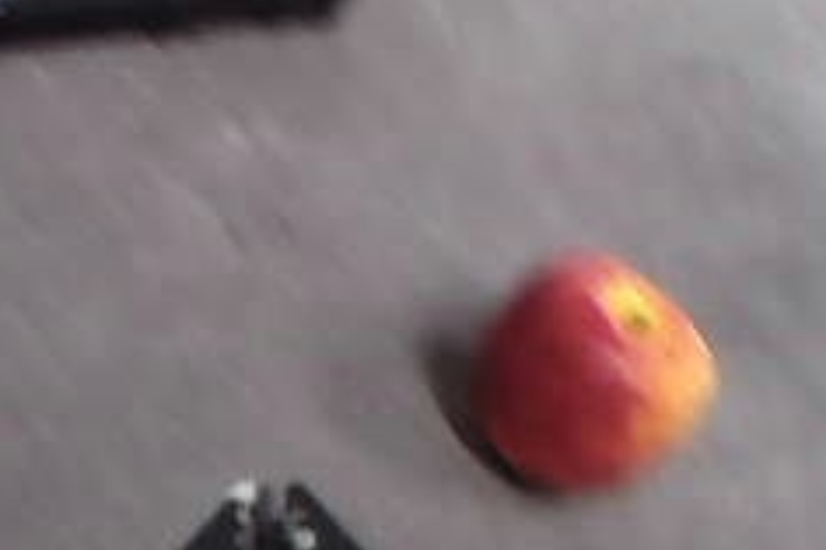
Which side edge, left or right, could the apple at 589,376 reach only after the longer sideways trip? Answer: left
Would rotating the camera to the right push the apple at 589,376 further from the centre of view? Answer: no
